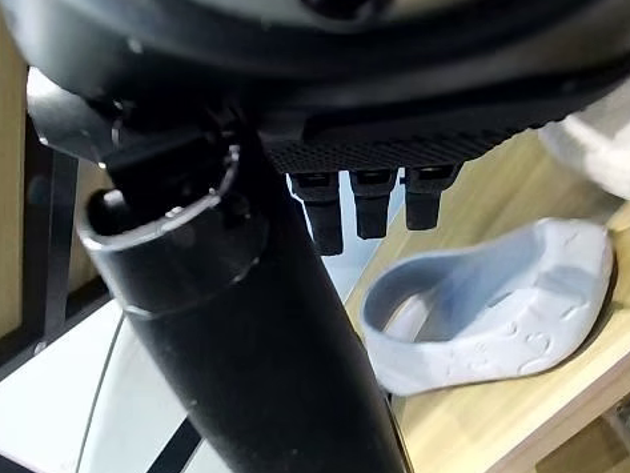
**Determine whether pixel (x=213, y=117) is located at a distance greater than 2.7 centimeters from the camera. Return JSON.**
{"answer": true}

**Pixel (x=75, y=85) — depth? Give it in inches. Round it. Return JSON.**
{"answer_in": 2}

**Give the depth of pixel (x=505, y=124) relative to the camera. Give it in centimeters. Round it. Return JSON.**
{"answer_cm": 6}

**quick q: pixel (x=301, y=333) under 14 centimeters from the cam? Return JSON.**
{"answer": true}

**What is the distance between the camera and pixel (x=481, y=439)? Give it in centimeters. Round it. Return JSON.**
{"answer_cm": 20}

